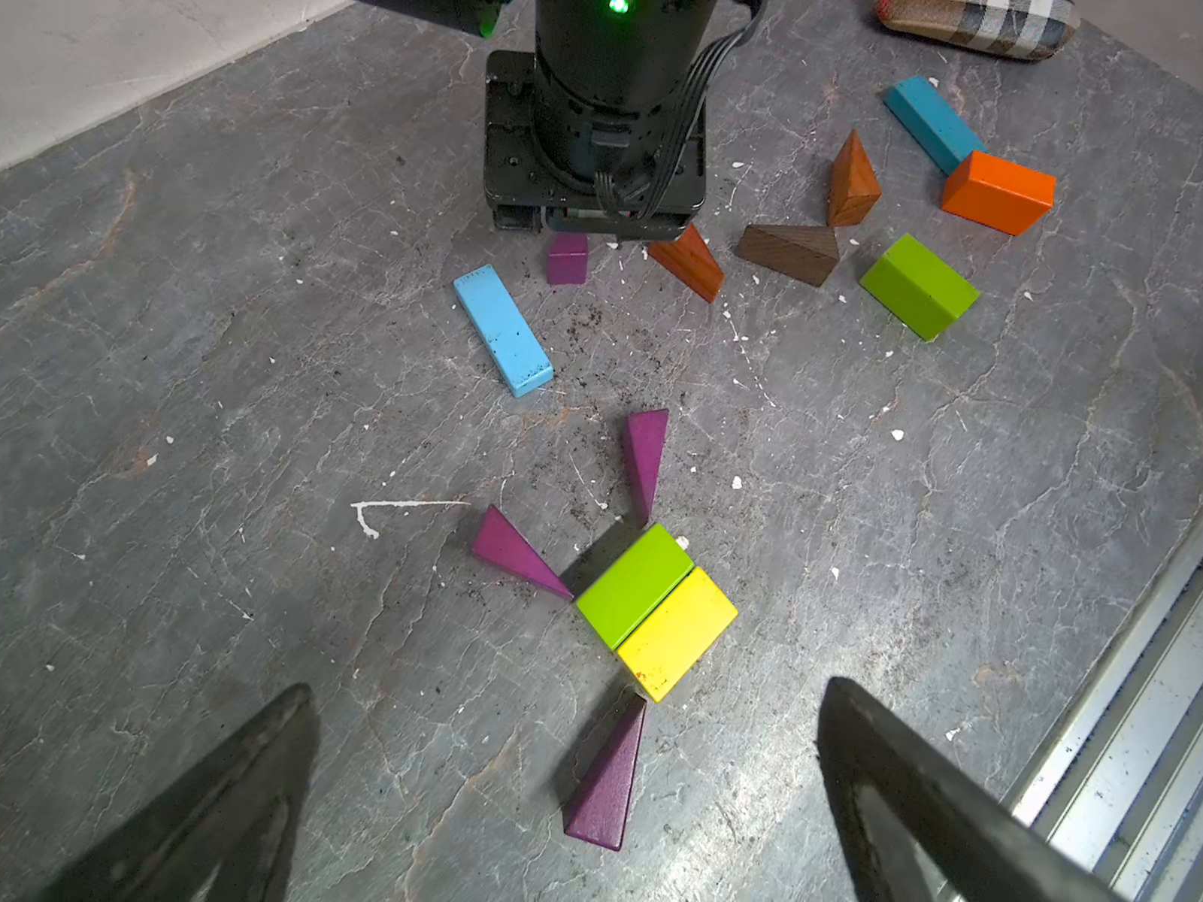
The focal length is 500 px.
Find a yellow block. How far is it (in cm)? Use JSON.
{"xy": [683, 628], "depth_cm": 25.0}
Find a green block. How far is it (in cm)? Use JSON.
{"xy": [913, 283], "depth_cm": 32.7}
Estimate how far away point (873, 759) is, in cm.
7.6
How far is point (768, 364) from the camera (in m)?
0.34
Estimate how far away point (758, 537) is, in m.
0.30
